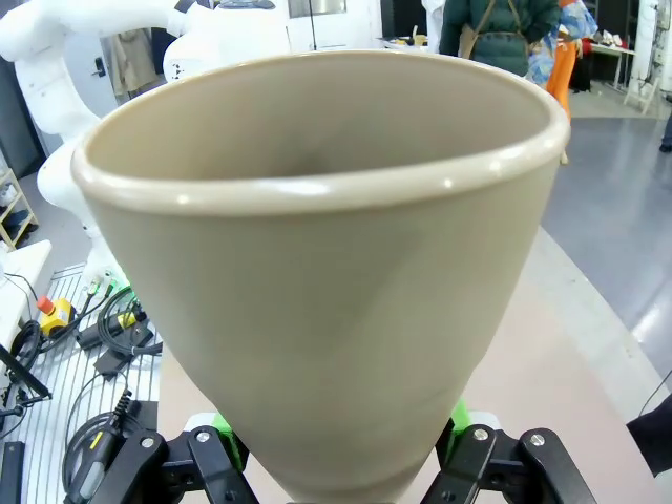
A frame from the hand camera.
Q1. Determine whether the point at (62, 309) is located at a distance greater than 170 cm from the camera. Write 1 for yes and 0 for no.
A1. 0

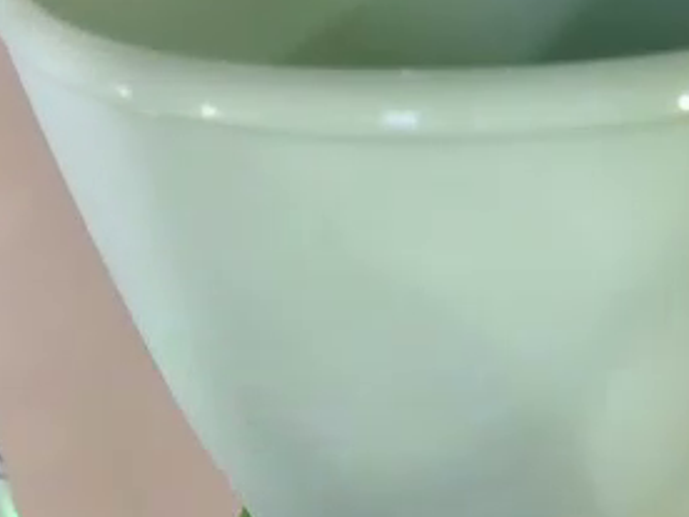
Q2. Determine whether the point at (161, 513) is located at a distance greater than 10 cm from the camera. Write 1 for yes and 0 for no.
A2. 1

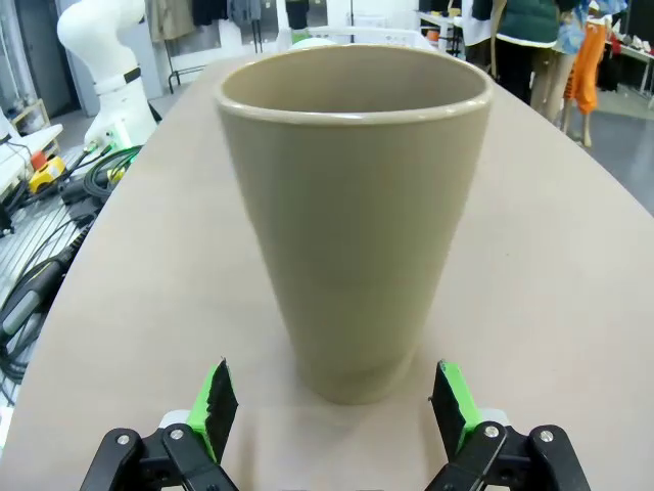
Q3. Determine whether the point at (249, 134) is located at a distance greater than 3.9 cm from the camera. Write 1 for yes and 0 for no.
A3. 1

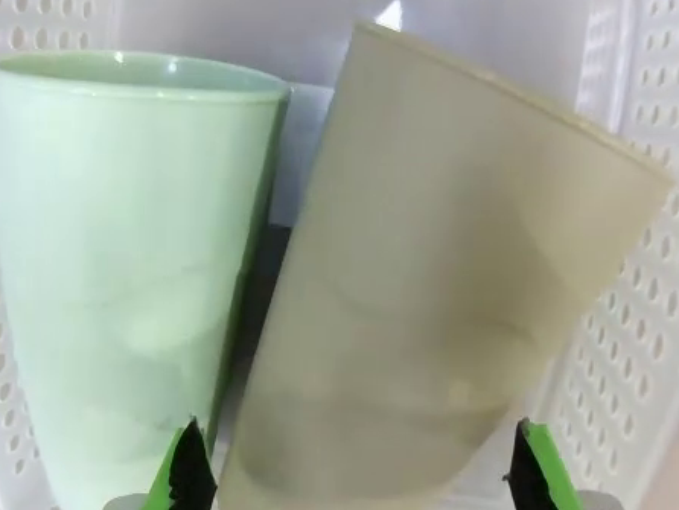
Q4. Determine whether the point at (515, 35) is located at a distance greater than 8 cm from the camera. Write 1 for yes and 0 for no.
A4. 1

